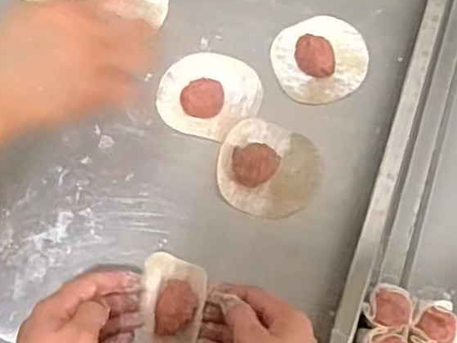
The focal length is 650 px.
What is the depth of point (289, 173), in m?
0.506
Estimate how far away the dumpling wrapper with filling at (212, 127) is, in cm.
54.5
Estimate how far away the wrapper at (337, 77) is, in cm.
56.0
